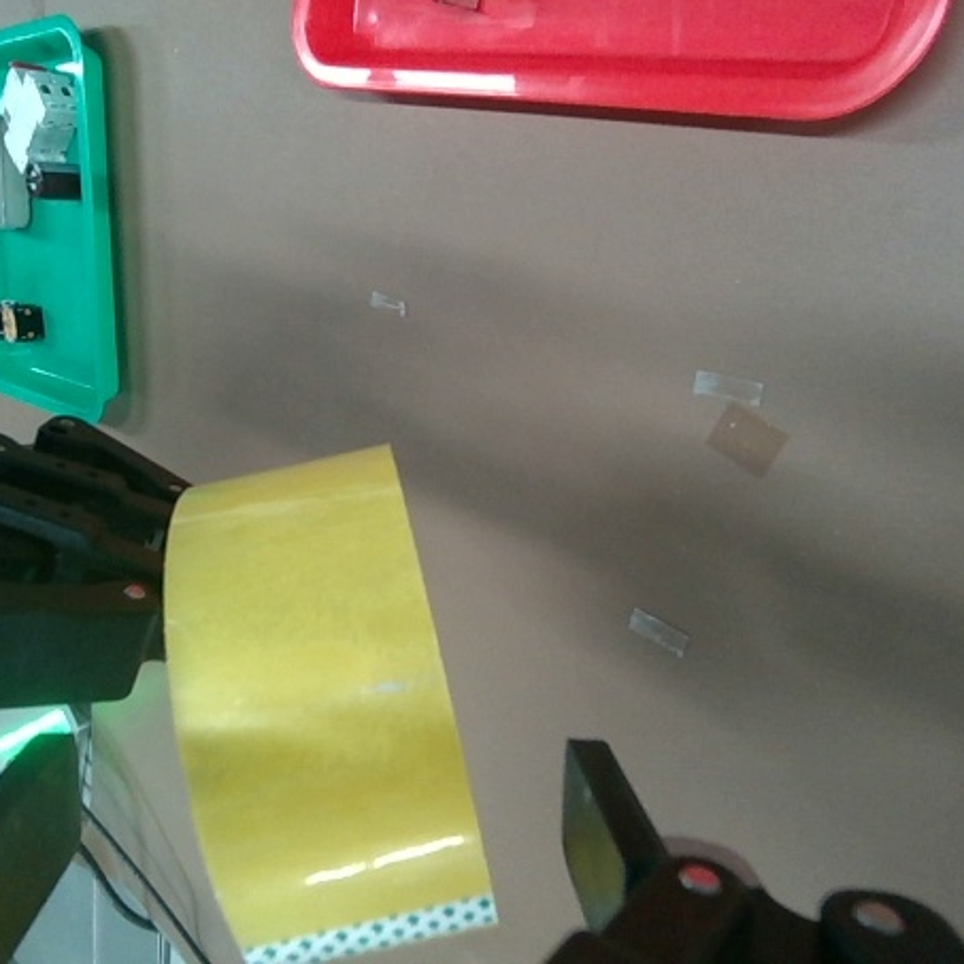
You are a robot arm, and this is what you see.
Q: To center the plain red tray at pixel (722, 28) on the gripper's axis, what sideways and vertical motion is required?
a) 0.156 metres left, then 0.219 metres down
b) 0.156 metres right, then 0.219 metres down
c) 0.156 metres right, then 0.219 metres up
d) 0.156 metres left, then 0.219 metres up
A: c
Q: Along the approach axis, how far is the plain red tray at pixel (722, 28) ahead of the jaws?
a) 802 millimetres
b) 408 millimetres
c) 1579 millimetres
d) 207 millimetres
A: d
